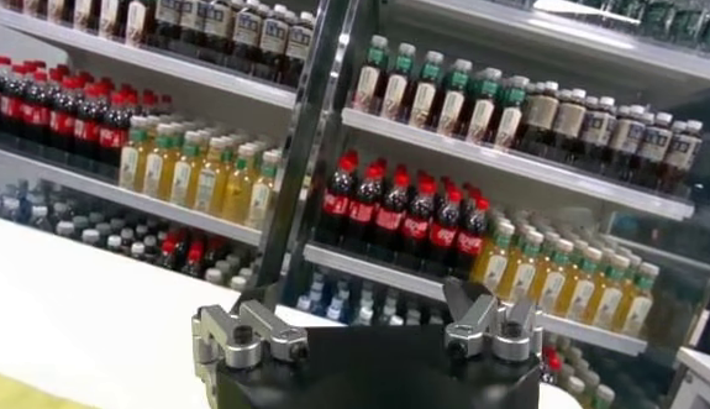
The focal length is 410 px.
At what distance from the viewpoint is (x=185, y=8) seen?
100.5cm

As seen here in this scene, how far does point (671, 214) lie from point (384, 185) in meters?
0.686

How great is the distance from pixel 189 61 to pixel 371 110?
0.473 m

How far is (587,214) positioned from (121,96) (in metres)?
1.391

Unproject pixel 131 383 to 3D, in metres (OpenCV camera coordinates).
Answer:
(-0.182, 0.146, 0.332)

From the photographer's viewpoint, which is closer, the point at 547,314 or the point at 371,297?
the point at 547,314

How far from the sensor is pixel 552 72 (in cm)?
119.1

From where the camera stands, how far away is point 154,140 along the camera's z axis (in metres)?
1.067

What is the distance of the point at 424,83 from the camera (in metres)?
0.996

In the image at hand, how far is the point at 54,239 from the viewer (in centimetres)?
52.6

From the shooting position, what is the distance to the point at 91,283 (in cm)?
45.4

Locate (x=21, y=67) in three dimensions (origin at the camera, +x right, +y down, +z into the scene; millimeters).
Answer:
(-897, -368, 1087)

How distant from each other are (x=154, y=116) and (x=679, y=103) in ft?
4.796

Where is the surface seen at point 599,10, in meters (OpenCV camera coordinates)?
(0.579, -0.459, 0.960)

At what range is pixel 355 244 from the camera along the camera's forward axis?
1044 millimetres

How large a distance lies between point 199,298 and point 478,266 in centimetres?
74.3

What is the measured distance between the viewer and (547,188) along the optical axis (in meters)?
1.267

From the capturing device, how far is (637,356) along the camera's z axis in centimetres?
101.7

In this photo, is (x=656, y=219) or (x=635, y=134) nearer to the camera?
(x=635, y=134)

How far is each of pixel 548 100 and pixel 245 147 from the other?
75.2 centimetres
